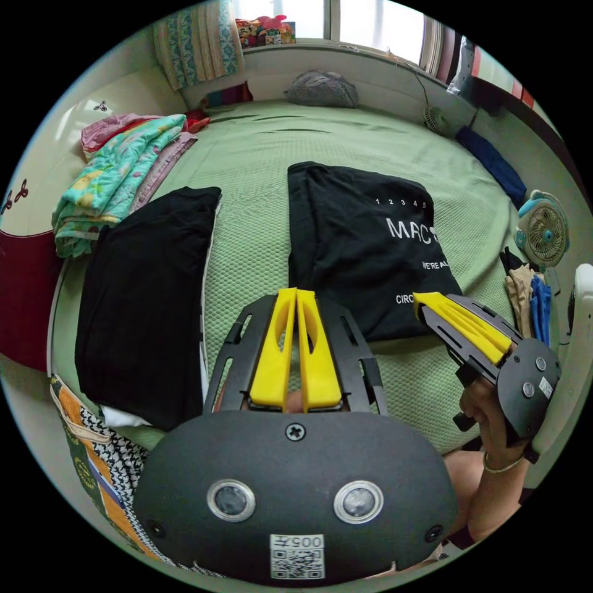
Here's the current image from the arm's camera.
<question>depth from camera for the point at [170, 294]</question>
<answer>approximately 218 mm</answer>
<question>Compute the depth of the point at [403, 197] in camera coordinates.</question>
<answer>approximately 314 mm</answer>
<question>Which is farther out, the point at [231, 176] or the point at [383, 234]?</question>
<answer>the point at [231, 176]</answer>
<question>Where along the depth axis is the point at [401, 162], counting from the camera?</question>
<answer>approximately 431 mm</answer>
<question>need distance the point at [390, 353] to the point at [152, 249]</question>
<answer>approximately 440 mm</answer>
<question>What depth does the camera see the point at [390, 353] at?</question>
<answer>approximately 256 mm</answer>
